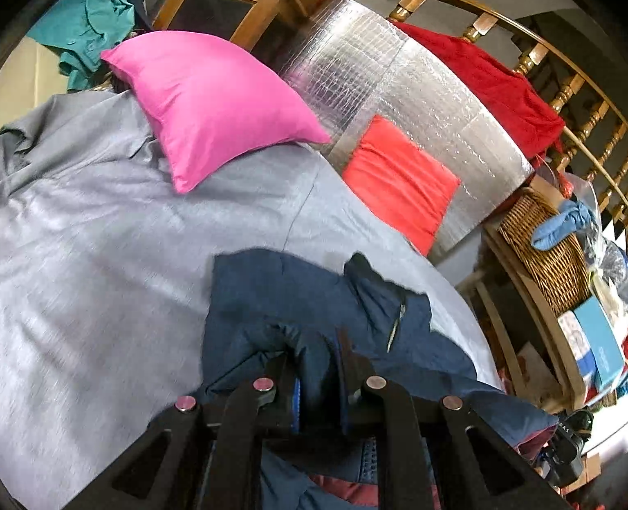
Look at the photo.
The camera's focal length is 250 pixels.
Operator: Which is further into the scene, the spot at <502, 240> or the spot at <212, 209>?
Robot: spot at <502, 240>
Operator: Can you tell me which is farther away, the spot at <528, 317> or the spot at <304, 367>?
Robot: spot at <528, 317>
Operator: What is the distance between the camera and the spot at <445, 123>? Measure in cm.
Robot: 70.2
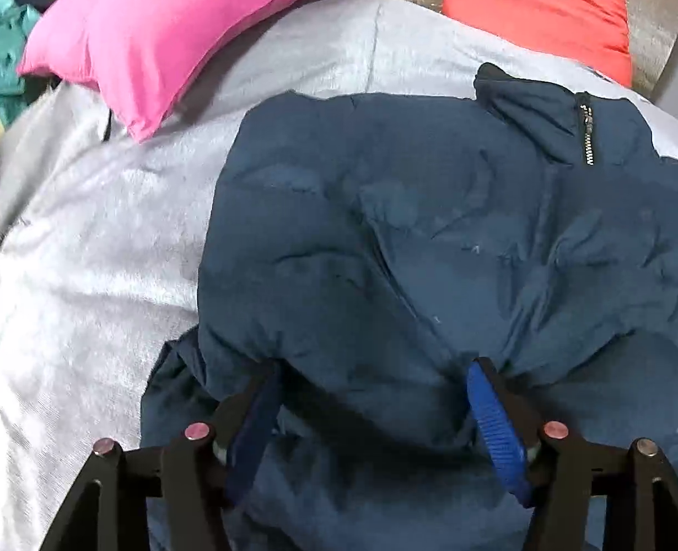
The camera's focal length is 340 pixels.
Operator: Which is further into the scene, the spot at <155, 182> or the spot at <255, 191>?
Robot: spot at <155, 182>
Operator: Can you tell me which is farther away, the spot at <412, 547> or the spot at <403, 37>?
Robot: spot at <403, 37>
Operator: What is the distance between the camera and the spot at <313, 282>? Measure in cm.
Robot: 12.5
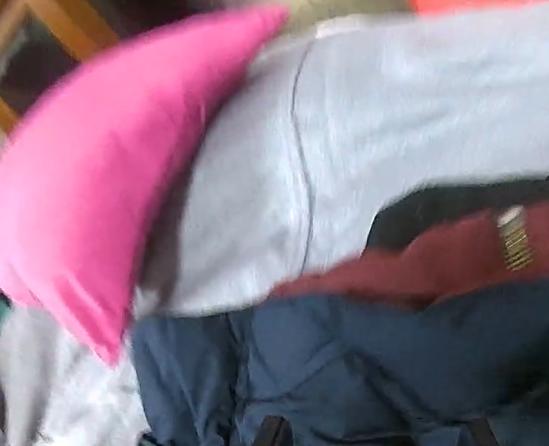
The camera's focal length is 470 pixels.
Operator: Which is further into the scene, the spot at <106, 265> or the spot at <472, 141>?
Robot: spot at <106, 265>
Operator: Can you tell me which is farther away, the spot at <157, 86> or the spot at <8, 89>?
Robot: spot at <8, 89>
Operator: What is the distance between the camera and the spot at <204, 236>? Measure in cm.
Robot: 46.1
